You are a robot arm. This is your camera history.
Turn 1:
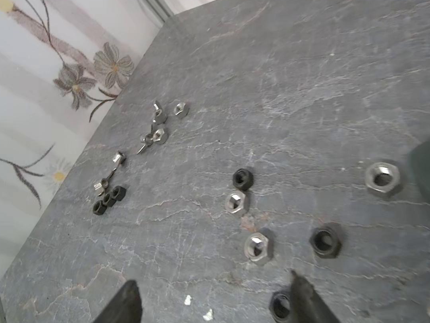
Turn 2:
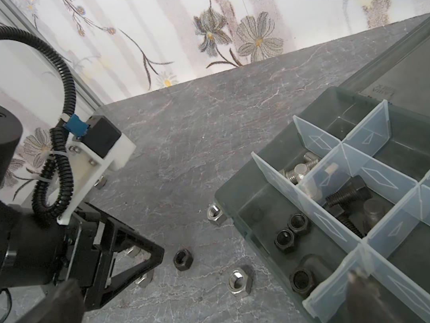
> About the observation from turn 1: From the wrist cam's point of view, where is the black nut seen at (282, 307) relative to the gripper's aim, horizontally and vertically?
Right: 5.7cm, down: 12.2cm
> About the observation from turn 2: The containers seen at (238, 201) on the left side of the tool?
No
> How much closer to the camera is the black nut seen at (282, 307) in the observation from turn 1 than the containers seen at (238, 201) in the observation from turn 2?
11.4cm
